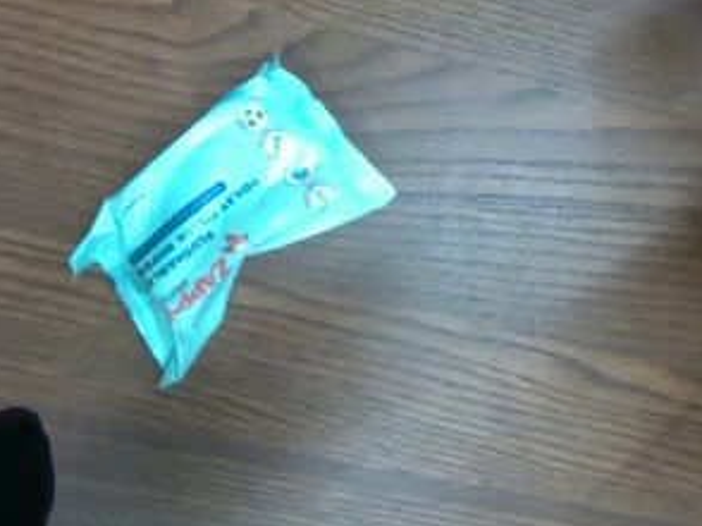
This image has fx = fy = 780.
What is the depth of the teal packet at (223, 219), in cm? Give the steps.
True size: about 11.8 cm
Edges: (124, 305), (335, 125)
Size in the image = sqrt((335 - 124)^2 + (305 - 125)^2) = 277 px
Depth = focal length * true size / size in the image = 780 * 11.8 / 277 = 33.2 cm
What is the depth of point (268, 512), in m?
0.342
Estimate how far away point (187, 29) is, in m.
0.354
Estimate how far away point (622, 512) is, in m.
0.369
